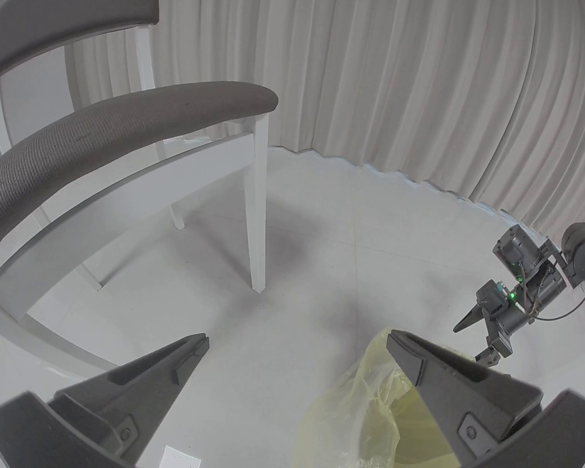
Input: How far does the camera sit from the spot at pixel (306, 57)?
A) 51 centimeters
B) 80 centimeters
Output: B
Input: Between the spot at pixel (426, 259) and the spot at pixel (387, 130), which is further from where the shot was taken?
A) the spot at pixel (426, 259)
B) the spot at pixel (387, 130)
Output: B
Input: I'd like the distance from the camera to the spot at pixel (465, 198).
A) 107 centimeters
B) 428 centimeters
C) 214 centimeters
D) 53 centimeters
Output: A
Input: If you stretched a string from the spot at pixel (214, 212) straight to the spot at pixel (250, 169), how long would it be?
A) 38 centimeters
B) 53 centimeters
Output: B
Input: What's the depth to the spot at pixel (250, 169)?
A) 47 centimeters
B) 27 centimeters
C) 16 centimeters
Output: B
